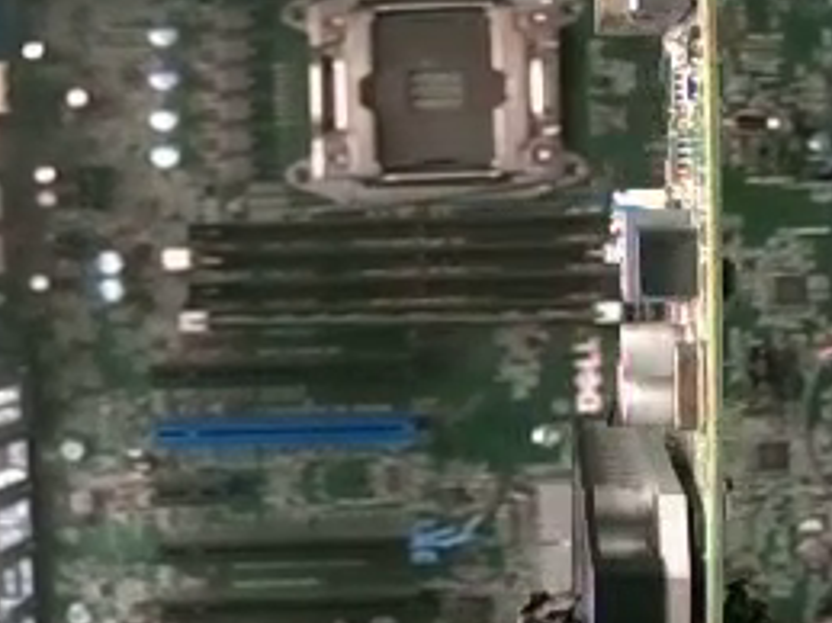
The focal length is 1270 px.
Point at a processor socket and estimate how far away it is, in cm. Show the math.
Position in the image: (435, 72)
Edge pixels: (311, 93), (562, 88)
Size in pixels = sqrt((562 - 311)^2 + (93 - 88)^2) = 251 px
Physical size ≈ 8.6 cm
Depth = focal length * physical size / size in pixels = 1270 * 8.6 / 251 = 43.5 cm
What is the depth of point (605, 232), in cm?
43.9
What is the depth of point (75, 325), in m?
0.439
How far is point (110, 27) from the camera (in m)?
0.436
